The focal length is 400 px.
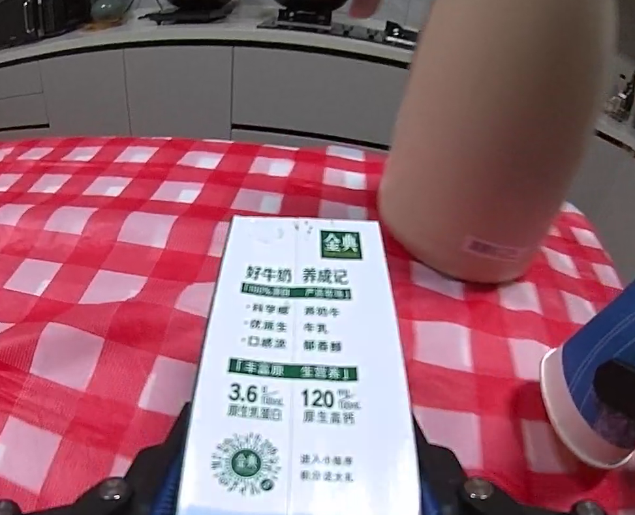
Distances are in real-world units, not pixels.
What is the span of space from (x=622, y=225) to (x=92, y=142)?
1.80 m

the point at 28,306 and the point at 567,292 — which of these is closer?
the point at 28,306

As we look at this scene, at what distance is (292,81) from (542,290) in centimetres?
128.1

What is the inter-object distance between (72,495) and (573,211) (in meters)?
0.49

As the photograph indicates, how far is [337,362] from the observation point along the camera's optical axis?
0.10 m

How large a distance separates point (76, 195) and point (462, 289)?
11.64 inches

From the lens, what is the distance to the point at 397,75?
4.224ft

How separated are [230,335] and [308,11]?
5.357 ft

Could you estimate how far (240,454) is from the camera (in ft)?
0.25

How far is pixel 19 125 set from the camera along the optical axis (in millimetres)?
1421

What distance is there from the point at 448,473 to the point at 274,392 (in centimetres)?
4.6

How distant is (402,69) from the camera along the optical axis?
127.2 cm

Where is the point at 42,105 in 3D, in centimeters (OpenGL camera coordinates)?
(-118.4, 72.1, -137.0)

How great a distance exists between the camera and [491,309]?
9.33 inches

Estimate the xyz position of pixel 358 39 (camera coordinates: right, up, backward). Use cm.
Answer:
(15.3, 77.7, -126.1)

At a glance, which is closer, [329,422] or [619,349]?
[329,422]

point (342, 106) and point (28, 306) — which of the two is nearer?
point (28, 306)

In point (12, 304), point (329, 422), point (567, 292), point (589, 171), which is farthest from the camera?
point (589, 171)

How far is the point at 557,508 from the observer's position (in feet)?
0.46

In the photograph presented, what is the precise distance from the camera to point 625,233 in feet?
4.29

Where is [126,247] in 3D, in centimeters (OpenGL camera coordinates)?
(-12.2, 0.9, -23.6)

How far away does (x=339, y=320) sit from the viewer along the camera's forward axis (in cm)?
10.9

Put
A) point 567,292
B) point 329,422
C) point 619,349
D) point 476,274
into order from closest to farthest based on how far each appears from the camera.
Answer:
point 329,422 < point 619,349 < point 476,274 < point 567,292
